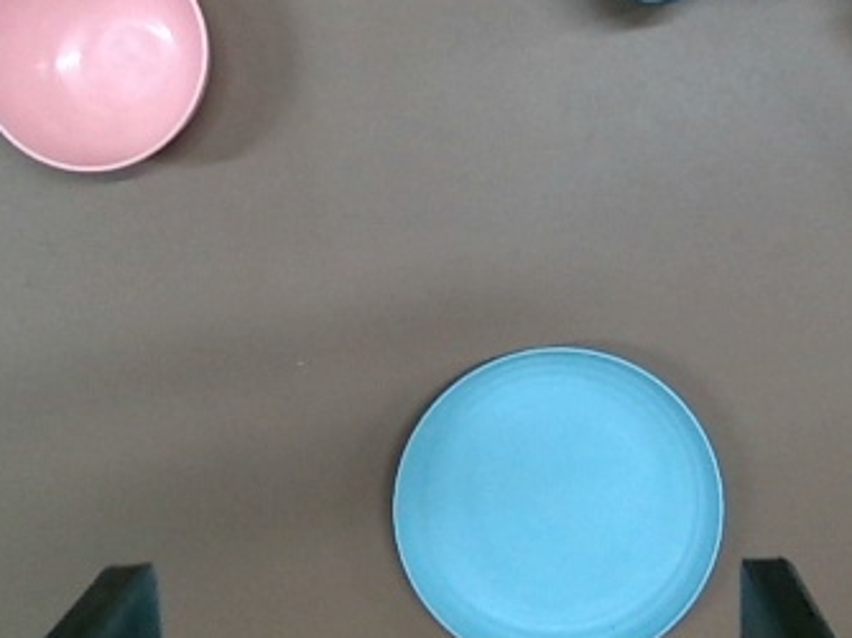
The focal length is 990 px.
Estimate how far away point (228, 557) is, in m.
0.619
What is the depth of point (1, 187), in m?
0.610
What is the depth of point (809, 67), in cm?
60.3
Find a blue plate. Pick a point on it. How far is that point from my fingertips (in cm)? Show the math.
Where the fingertips would meet: at (454, 575), depth ≈ 16.4 cm
Blue plate: at (559, 486), depth ≈ 61.2 cm
Forward = object depth - fingertip depth = 61.2 - 16.4 = 44.8 cm
Right of the fingertips ≈ 3.6 cm
Down from the fingertips ≈ 10.8 cm
Distance = √(forward² + right² + down²) = √(44.8² + 3.6² + 10.8²) = 46.2 cm
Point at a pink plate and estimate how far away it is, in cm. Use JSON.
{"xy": [90, 31], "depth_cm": 59.6}
